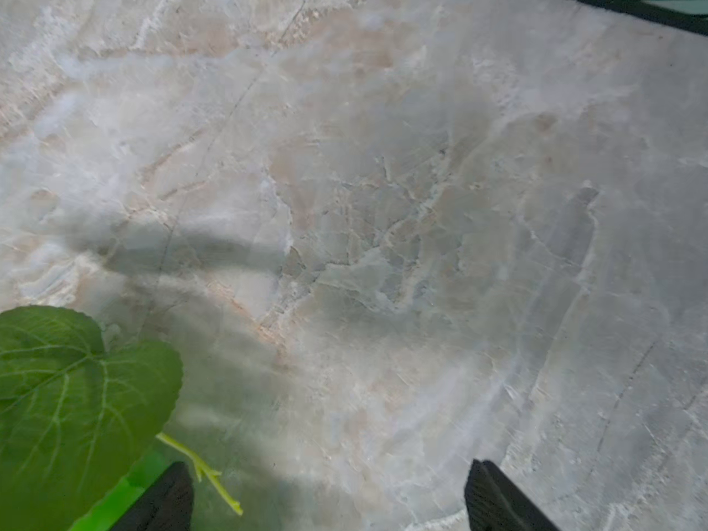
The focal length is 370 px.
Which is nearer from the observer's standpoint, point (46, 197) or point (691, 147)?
point (46, 197)

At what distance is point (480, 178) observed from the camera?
0.155 m

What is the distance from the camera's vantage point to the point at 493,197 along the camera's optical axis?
0.509ft

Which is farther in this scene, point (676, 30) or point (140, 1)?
point (676, 30)

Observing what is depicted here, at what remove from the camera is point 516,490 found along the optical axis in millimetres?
83

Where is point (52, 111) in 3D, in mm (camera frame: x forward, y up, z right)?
(142, 58, -121)

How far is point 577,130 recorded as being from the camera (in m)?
0.160

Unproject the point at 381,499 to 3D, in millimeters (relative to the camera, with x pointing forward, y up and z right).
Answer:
(144, -84, 10)

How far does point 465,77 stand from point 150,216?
0.138 m

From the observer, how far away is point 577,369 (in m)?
0.154

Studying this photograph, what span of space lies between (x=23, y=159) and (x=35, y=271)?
4.2cm

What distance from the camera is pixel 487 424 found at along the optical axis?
14.9 cm

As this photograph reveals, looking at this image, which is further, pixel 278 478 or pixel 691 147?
pixel 691 147

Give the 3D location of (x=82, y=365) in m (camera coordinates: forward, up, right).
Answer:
(0.102, -0.027, -0.078)

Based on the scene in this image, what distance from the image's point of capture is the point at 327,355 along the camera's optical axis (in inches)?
5.72

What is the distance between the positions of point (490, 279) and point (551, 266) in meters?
0.025

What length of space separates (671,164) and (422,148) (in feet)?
0.337

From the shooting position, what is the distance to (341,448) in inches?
5.65

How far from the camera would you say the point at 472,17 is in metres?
0.160

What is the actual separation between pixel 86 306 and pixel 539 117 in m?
0.195

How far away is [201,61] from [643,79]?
18.2 cm
